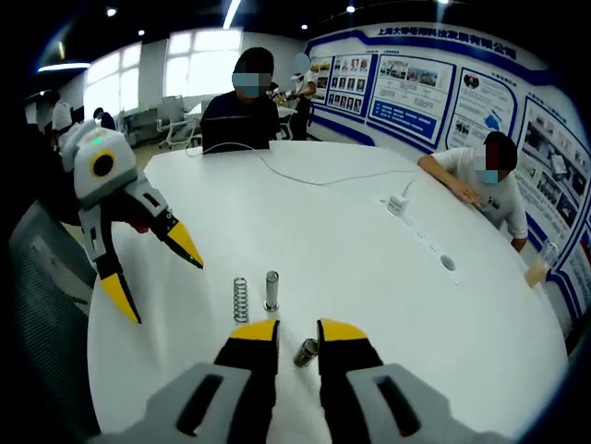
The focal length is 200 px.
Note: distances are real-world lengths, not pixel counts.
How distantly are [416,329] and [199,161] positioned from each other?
0.626 m

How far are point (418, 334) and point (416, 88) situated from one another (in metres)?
2.521

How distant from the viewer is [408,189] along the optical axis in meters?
0.543

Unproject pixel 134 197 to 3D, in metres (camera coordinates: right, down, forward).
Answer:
(-0.166, -0.031, 0.143)

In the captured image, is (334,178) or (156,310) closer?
(156,310)

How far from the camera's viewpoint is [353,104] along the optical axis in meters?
2.566

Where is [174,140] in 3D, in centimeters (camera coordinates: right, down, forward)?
(-139.1, -97.8, 167.8)

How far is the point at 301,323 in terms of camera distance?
0.637ft

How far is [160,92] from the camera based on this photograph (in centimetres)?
255.4

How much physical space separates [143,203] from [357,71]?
132.70 inches

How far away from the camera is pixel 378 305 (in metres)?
0.221

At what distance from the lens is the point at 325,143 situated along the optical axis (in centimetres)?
78.3

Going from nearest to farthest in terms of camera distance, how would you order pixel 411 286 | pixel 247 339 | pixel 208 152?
1. pixel 247 339
2. pixel 411 286
3. pixel 208 152

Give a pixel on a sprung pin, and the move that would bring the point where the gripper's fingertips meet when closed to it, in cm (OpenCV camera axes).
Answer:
(305,351), offset (0.1, 3.1, -0.1)

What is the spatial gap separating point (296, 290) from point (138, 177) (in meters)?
0.234

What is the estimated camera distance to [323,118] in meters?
3.378

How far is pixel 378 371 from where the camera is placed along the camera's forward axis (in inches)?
1.93

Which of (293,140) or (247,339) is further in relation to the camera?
(293,140)
